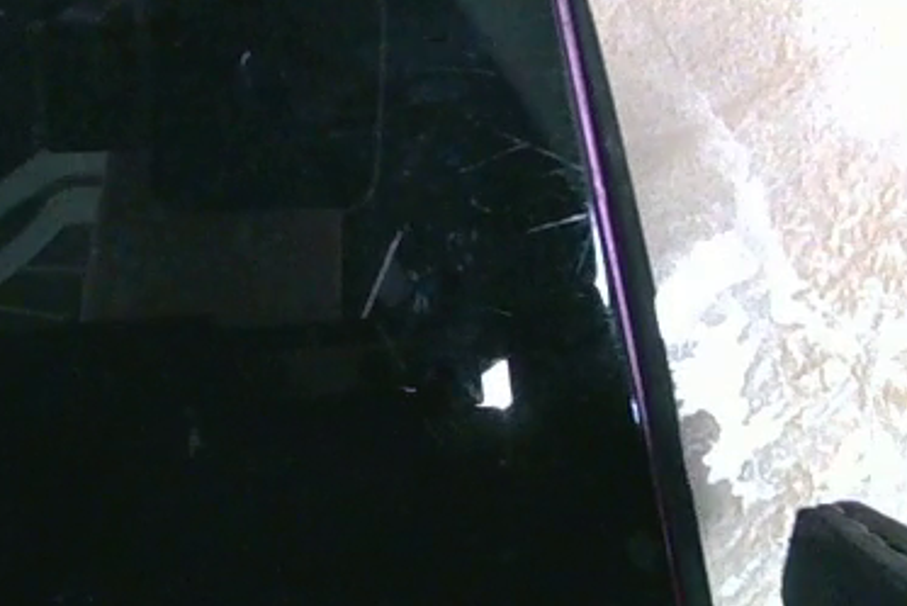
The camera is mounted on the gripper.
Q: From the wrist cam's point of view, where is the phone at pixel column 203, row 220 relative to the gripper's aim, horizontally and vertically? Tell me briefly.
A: About 1.3cm to the left and 3.5cm up.
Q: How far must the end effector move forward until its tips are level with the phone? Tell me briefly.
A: It's 0.5cm.
